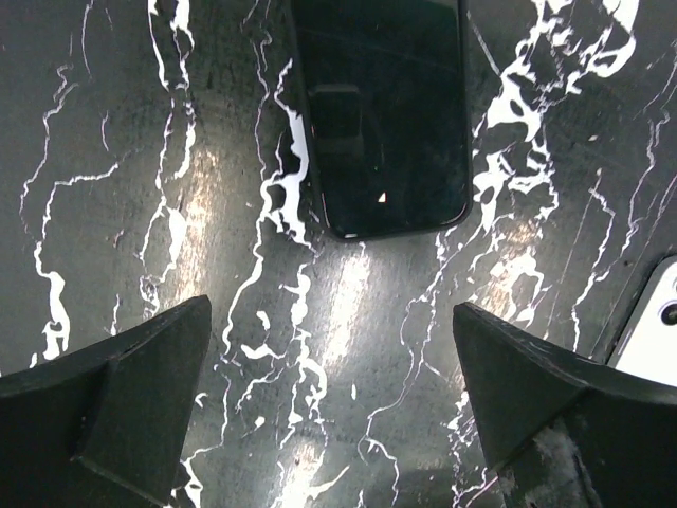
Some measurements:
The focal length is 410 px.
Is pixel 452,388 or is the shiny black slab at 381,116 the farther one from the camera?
pixel 452,388

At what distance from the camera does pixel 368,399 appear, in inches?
9.6 in

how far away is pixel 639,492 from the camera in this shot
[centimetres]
6.4 cm

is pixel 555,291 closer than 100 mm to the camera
no

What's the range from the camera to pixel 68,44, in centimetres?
17.9 cm

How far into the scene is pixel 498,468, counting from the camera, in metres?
0.110 m

